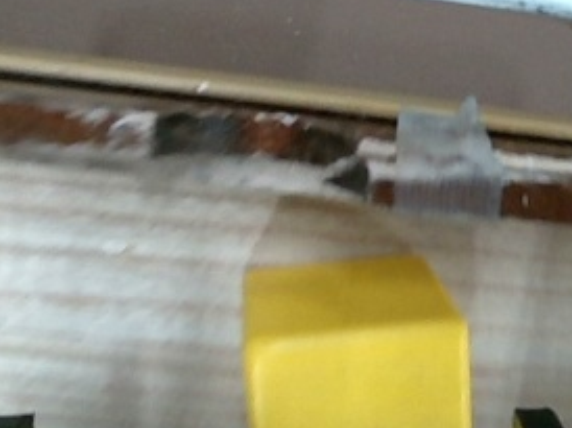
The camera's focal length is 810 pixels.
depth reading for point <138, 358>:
9 inches.
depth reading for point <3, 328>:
9 inches.
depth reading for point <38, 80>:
6 inches.
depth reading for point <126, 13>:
12 inches.
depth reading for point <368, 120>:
7 inches.
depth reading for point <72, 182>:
8 inches.
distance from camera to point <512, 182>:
6 inches.
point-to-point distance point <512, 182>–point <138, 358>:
5 inches.
